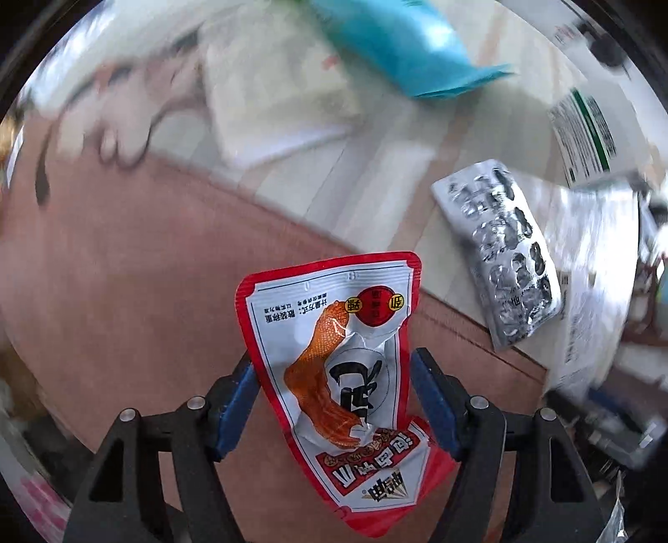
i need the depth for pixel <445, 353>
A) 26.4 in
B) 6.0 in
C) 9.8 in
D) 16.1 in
B
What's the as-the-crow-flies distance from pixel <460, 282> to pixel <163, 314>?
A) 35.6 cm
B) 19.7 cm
B
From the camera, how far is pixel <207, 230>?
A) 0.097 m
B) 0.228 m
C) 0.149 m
C
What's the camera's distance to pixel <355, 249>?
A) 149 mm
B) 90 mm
A
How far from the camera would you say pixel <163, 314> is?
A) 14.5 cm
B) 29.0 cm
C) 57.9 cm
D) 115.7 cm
A
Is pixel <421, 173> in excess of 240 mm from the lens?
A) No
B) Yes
A
